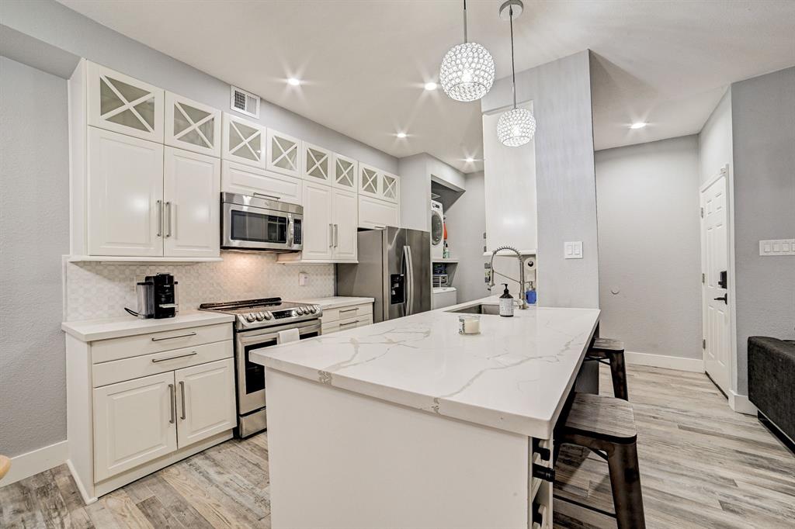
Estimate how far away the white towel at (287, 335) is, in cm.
153.0
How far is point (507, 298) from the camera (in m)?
2.150
